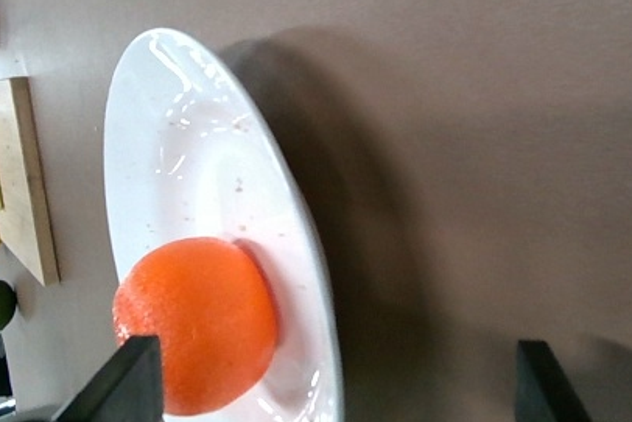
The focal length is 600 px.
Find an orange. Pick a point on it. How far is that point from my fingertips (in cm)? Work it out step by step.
Where the fingertips would meet: pixel (344, 352), depth ~ 16.4 cm
Orange: pixel (198, 295), depth ~ 24.2 cm
Forward = object depth - fingertip depth = 24.2 - 16.4 = 7.8 cm
Right of the fingertips ~ -6.4 cm
Down from the fingertips ~ 0.5 cm
Straight-line distance = sqrt(forward**2 + right**2 + down**2) = sqrt(7.8**2 + (-6.4)**2 + 0.5**2) = 10.1 cm
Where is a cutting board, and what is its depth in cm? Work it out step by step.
Position in the image: (25, 223)
Opposite edges: (1, 81), (31, 272)
Size in pixels = sqrt((31 - 1)**2 + (272 - 81)**2) = 193 px
Real size ~ 24.0 cm
Depth = focal length * real size / size in pixels = 600 * 24.0 / 193 = 74.6 cm
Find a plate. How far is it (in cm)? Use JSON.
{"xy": [195, 165], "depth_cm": 30.6}
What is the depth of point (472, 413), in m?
0.19
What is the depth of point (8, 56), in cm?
72.5
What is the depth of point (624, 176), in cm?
13.9
